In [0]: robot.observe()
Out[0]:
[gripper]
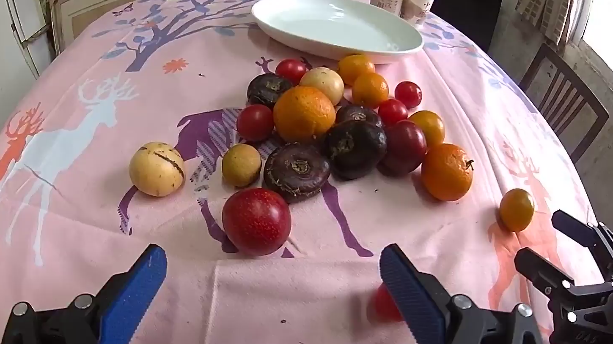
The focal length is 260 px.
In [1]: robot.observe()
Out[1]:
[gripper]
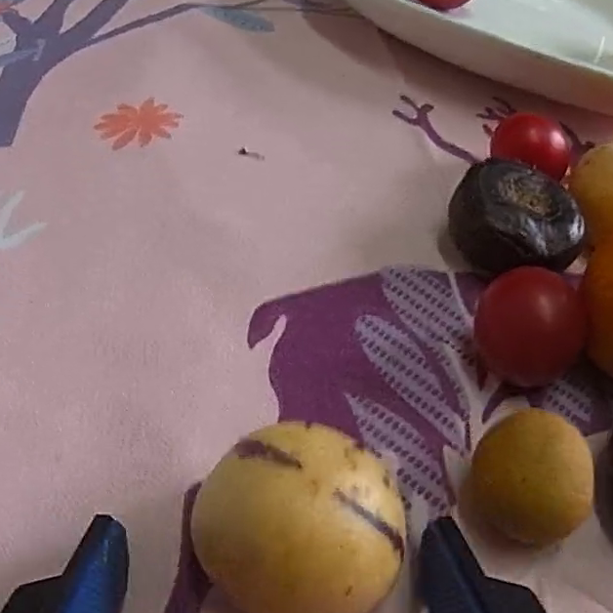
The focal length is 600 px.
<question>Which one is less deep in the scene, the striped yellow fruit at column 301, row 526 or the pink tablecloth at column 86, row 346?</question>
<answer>The striped yellow fruit.</answer>
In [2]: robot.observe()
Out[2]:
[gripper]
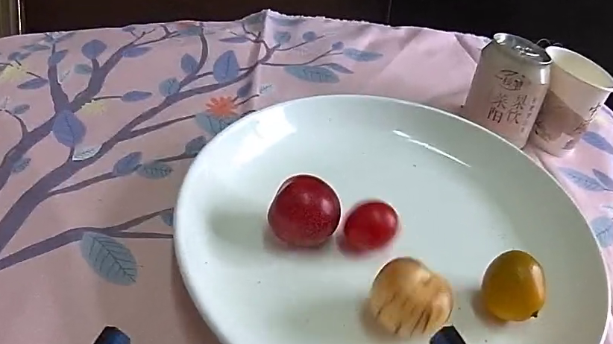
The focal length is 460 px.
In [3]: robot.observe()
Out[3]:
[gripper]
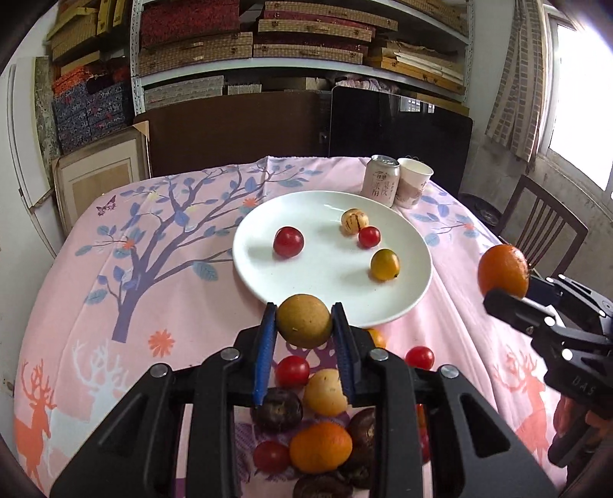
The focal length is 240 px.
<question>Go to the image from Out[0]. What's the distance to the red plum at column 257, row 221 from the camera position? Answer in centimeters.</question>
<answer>13.1 cm.</answer>
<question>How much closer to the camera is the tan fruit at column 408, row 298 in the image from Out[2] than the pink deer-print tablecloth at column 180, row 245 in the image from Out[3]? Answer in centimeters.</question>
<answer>10.5 cm.</answer>
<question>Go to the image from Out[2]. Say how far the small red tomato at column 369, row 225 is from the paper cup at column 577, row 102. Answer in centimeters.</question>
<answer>23.2 cm.</answer>
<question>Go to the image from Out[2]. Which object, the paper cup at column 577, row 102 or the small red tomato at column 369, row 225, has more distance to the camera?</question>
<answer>The paper cup.</answer>
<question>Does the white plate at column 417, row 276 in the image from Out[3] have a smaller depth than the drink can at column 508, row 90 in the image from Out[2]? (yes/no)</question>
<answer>Yes.</answer>
